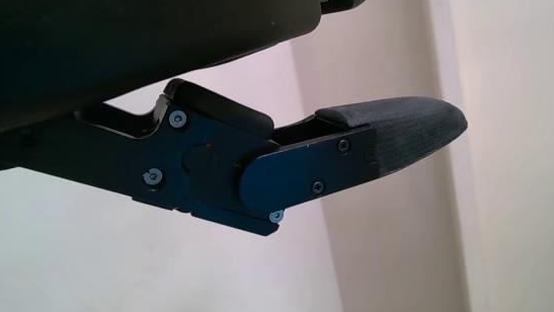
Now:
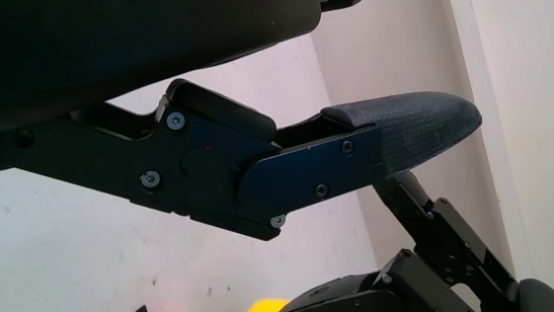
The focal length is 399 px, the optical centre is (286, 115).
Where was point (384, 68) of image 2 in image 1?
[364, 94]
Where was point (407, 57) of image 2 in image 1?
[388, 86]
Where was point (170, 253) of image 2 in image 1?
out of view
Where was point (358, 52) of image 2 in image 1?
[339, 76]
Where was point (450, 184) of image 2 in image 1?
[420, 214]
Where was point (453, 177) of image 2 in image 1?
[423, 208]
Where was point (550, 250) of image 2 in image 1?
[511, 281]
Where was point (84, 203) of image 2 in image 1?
[28, 292]
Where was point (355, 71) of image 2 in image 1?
[336, 95]
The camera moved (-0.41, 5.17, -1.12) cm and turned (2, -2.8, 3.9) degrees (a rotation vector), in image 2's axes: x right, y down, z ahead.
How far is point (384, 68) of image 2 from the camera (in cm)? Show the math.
Match in image 1: (364, 94)
Lens distortion: small
With the camera's turn undone = (364, 94) rotated by (-2, 2.8, -3.9) degrees = (383, 102)
Parallax in y = 102 - 68 = 34 px
Pixels from centre = 102 - 115 = -13 px
Depth = (focal length · move down - pixels from centre · move ahead) / parallax = (399 · 5.17 - (-13) · (-1.12)) / 34 = (2062.83 - 14.56) / 34 = 2048.27 / 34 = 60.2 cm
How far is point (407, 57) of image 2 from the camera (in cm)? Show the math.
Match in image 1: (388, 86)
Lens distortion: small
With the camera's turn undone = (388, 86) rotated by (-2, 2.8, -3.9) degrees = (407, 92)
Parallax in y = 92 - 57 = 35 px
Pixels from centre = 92 - 115 = -23 px
Depth = (focal length · move down - pixels from centre · move ahead) / parallax = (399 · 5.17 - (-23) · (-1.12)) / 35 = (2062.83 - 25.76) / 35 = 2037.07 / 35 = 58.2 cm
